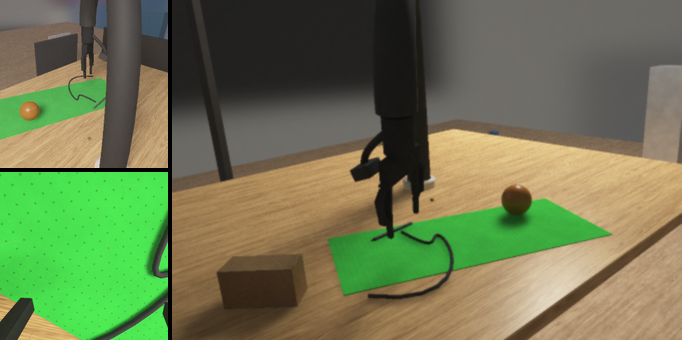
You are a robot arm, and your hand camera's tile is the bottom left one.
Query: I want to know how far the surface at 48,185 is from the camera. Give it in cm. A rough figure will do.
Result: 14
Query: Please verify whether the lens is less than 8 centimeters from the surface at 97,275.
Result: no
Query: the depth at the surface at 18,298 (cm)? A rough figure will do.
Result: 17
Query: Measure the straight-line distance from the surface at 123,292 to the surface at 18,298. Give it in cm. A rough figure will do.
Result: 10
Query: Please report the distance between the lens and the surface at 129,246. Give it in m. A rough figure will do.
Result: 0.16
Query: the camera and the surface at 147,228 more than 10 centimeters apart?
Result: yes
